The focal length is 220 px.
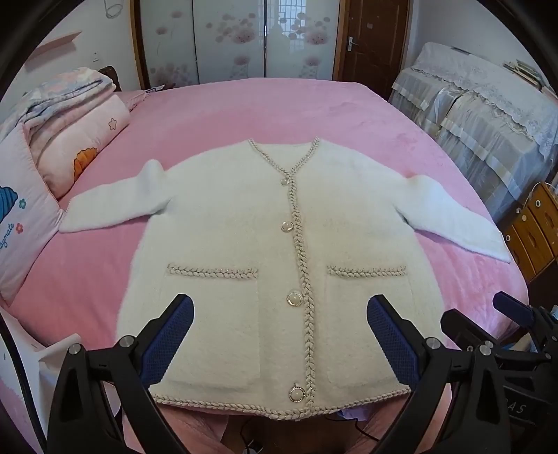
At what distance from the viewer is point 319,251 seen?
35.3 centimetres

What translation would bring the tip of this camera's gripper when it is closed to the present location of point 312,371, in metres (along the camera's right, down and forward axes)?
(0.046, 0.146, 0.114)

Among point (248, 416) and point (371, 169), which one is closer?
point (248, 416)

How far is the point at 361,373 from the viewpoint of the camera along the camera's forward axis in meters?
0.242

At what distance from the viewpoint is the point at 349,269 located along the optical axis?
33.2cm

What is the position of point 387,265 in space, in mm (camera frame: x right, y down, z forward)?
(189, 51, 337)

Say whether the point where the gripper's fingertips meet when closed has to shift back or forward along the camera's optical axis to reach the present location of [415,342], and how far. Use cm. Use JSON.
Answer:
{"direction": "back", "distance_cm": 6.4}

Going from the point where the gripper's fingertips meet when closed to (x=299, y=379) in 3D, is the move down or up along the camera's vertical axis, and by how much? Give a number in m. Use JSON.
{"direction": "down", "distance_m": 0.153}

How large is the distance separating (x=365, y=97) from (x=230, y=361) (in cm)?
140.7

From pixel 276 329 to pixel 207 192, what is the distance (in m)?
0.316

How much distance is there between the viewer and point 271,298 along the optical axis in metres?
0.302

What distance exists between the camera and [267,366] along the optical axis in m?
0.246

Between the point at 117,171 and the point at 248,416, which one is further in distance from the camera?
the point at 117,171

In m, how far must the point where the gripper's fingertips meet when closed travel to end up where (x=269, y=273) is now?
0.198

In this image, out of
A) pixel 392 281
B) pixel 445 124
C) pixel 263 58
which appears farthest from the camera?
pixel 263 58

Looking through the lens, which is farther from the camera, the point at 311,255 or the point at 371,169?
the point at 371,169

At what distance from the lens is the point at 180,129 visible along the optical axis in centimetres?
70.3

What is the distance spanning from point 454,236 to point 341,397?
1.394 feet

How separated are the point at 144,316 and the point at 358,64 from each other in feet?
10.771

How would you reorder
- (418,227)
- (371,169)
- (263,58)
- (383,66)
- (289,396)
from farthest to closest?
(383,66), (263,58), (371,169), (418,227), (289,396)

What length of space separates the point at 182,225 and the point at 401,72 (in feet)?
7.479

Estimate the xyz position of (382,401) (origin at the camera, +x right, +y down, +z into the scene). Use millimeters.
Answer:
(160, 254, 227)

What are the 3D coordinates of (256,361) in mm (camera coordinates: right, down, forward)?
(-29, 166, 250)

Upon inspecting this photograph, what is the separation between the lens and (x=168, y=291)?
0.981 feet

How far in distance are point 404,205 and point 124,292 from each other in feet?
1.956

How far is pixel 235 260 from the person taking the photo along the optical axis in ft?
1.116

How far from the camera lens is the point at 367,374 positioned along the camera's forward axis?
0.241 meters
